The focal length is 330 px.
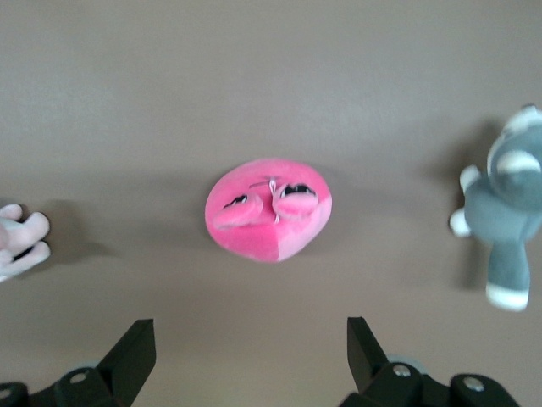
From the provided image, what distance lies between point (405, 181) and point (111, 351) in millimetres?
520

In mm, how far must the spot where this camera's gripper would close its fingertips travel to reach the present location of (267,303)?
452

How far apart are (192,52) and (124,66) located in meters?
0.117

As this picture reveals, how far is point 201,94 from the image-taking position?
1.771 ft

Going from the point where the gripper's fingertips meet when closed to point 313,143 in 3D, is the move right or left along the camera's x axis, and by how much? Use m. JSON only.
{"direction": "right", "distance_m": 0.078}

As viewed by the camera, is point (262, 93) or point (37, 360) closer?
point (262, 93)

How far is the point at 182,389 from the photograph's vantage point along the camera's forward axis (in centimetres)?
64.4

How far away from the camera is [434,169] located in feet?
1.772

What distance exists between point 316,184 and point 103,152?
0.374 metres

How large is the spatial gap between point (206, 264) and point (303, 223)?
9.68 inches

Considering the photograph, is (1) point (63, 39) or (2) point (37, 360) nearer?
(1) point (63, 39)

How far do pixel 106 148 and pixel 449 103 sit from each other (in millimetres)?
576

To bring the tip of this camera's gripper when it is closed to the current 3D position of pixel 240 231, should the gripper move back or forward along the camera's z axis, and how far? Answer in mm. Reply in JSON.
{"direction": "forward", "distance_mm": 267}

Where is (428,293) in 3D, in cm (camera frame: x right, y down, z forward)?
(27.7, 15.8, 57.9)

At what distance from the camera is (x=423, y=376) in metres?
0.108

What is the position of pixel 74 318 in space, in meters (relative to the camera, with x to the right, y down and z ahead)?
(-0.385, 0.219, 0.628)

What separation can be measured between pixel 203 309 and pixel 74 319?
258 millimetres

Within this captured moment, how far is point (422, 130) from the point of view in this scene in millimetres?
530

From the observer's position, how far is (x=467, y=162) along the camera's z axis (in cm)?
53.5

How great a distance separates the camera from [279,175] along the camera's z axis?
440 millimetres

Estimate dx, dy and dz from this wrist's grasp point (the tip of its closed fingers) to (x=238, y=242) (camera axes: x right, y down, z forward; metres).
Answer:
(-0.036, -0.009, 0.282)

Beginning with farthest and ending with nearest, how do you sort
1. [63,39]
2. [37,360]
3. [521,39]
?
[37,360], [63,39], [521,39]

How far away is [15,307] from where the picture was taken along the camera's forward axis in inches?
24.83

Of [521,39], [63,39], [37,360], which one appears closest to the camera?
[521,39]

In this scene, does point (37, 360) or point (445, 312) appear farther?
point (37, 360)

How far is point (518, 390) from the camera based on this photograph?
60.1 centimetres

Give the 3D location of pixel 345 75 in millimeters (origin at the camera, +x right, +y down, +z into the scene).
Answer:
(117, -208, 522)
